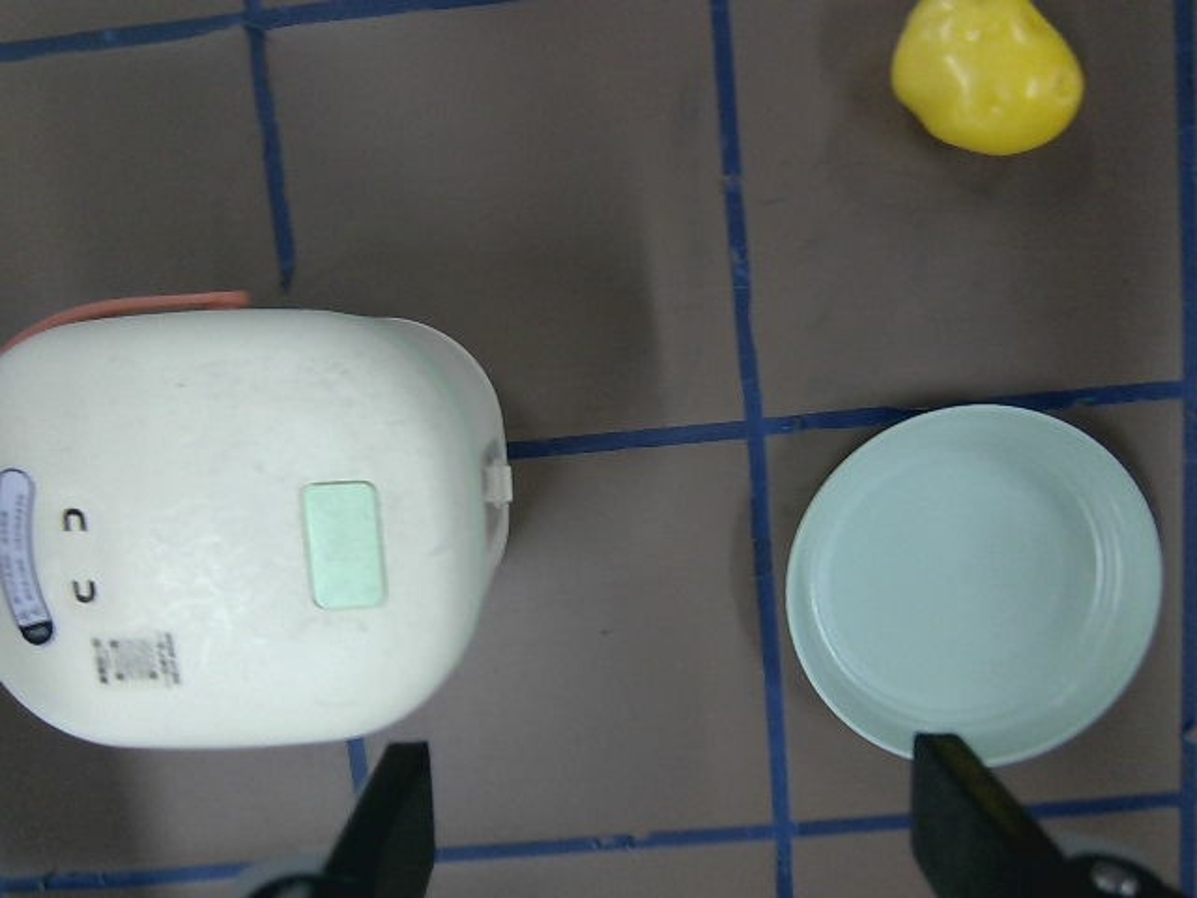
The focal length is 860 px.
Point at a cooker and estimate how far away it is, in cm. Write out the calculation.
Pixel: (245, 526)
Edges: (257, 309), (257, 745)
Apparent size = 745 - 309 = 436 px
Actual size: about 16.1 cm
Distance = focal length * actual size / apparent size = 860 * 16.1 / 436 = 31.8 cm
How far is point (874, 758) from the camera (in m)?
0.504
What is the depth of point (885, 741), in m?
0.483
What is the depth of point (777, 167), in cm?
45.5
